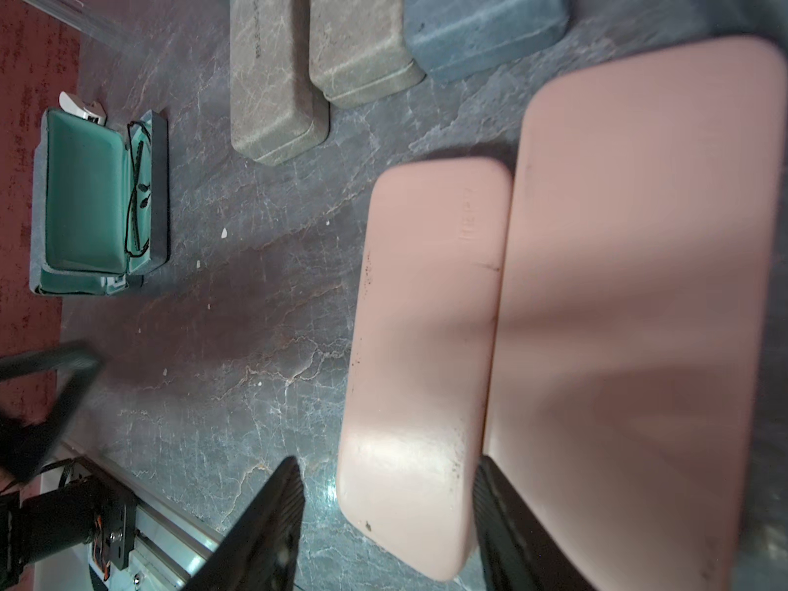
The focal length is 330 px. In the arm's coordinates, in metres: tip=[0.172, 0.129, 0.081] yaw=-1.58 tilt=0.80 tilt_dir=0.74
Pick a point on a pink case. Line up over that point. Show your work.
Pink case: pixel (645, 193)
Where the gripper would land: (453, 436)
Error right in the image: about 0.064 m
Error up in the image: about 0.079 m
Image right, in the arm's axes = (cos(yaw), sin(yaw)) = (cos(-1.58), sin(-1.58)) = (-0.009, -1.000)
Image up, in the arm's axes = (-sin(yaw), cos(yaw)) = (1.000, -0.009)
Move = error right * image right + error up * image up = 0.064 * (-0.009, -1.000) + 0.079 * (1.000, -0.009) = (0.078, -0.065) m
Target = tip + move = (0.172, 0.129) + (0.078, -0.065) = (0.250, 0.064) m
Length of the move = sqrt(0.078^2 + (-0.065)^2) = 0.102 m
Lined up to begin with (within 0.02 m)? 0.102 >= 0.02, so no
